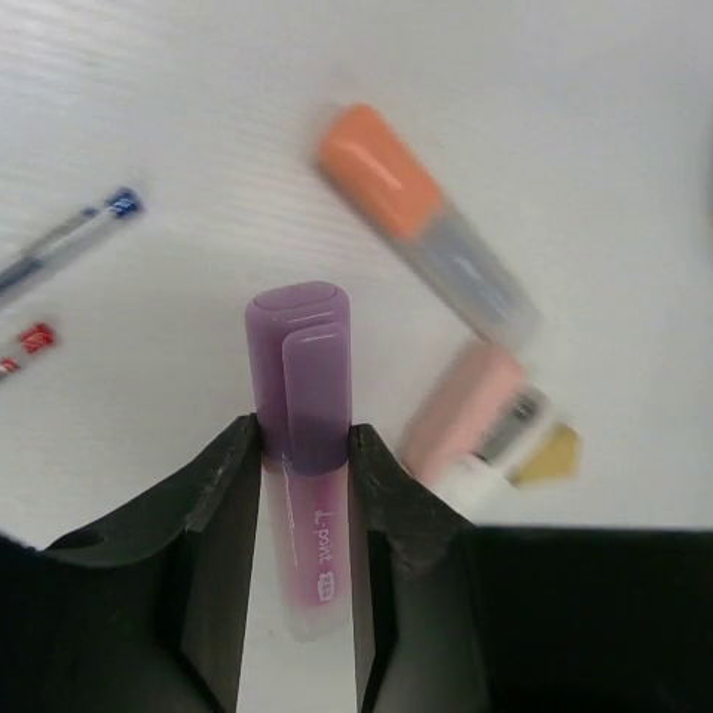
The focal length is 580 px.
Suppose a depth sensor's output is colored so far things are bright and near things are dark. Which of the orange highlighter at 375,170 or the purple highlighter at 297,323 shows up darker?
the purple highlighter
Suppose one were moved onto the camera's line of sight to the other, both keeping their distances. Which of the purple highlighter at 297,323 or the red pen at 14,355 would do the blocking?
the purple highlighter
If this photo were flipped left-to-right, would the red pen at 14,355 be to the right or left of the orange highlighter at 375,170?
right
